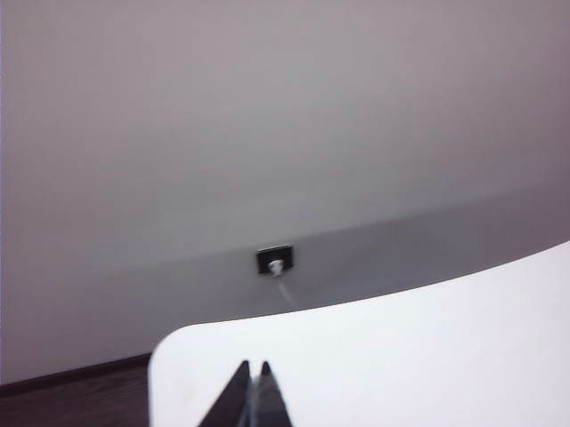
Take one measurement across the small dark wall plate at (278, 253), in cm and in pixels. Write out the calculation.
Actual size ≈ 8.1 cm
Edge pixels: (257, 262), (292, 256)
Size in pixels = √((292 - 257)² + (262 - 256)²) = 36 px
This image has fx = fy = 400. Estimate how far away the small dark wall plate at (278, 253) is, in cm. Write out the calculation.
Distance = focal length · actual size / size in pixels = 400 · 8.1 / 36 = 90.0 cm
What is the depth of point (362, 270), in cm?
105.3
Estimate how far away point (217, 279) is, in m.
0.944
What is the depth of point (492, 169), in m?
0.905
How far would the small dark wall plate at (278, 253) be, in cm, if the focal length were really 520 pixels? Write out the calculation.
Distance = focal length · actual size / size in pixels = 520 · 8.1 / 36 = 117.0 cm
